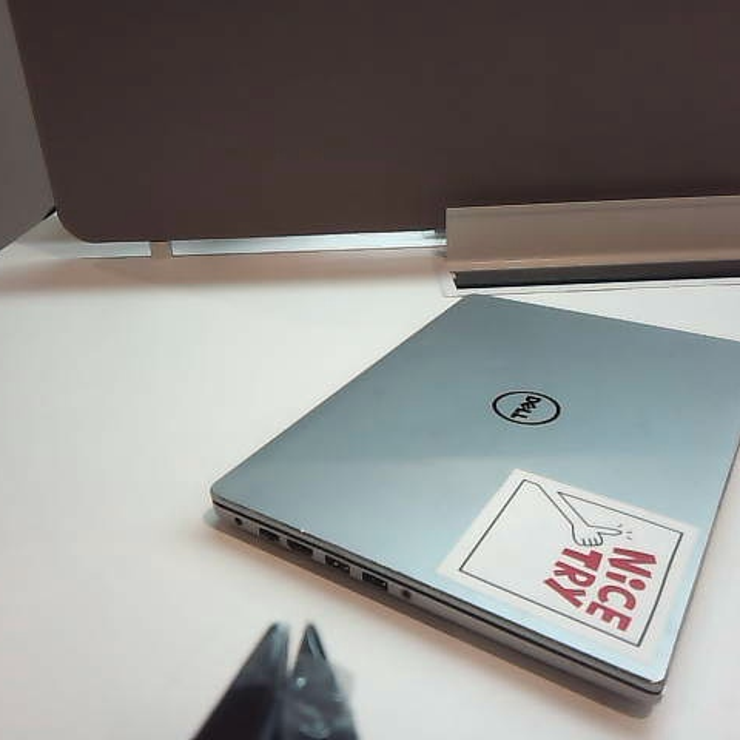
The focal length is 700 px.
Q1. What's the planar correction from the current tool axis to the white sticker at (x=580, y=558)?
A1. right: 0.105 m; down: 0.145 m

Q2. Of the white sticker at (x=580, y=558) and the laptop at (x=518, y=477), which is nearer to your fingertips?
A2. the white sticker

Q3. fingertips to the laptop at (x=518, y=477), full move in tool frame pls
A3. right: 0.090 m; down: 0.148 m; forward: 0.232 m

